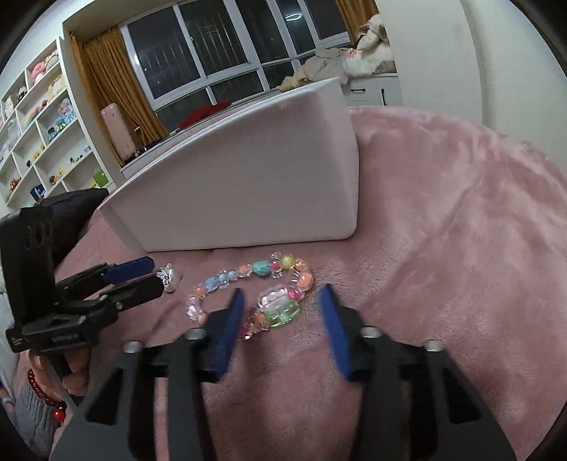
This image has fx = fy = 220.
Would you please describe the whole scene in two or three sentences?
A beaded bracelet lies on a pink fabric surface beside a large white box-like object, with black gripper parts in the foreground. Behind them are a window with orange-brown curtains and white shelves holding small colourful items. Part of a person's hand with a red beaded bracelet is visible at the lower left.
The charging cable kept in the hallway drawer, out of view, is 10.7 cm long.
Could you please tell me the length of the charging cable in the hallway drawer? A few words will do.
10.7 cm
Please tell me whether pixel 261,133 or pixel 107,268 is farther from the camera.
pixel 107,268
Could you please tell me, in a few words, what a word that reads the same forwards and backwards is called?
A palindrome
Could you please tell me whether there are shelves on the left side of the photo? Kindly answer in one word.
Yes
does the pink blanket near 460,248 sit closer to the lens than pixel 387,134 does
Yes.
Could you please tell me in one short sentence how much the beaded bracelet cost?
I'm afraid the photo can't tell me what the bracelet cost.
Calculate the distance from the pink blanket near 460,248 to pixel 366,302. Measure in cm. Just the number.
6.5
